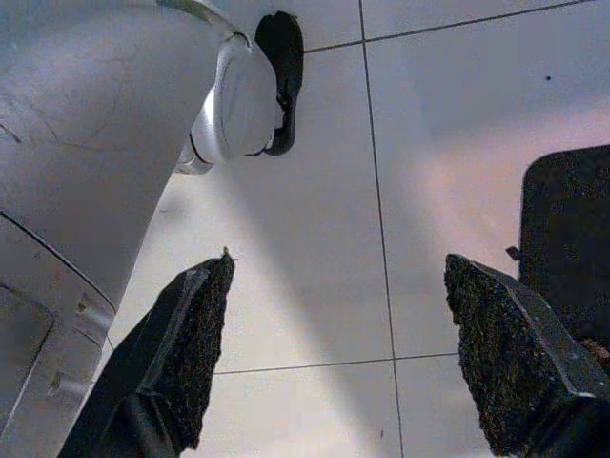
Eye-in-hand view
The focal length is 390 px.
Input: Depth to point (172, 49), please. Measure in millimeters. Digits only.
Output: 160
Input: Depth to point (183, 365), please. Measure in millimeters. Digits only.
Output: 77
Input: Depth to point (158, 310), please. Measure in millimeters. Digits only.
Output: 81
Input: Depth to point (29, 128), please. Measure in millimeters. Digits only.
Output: 98
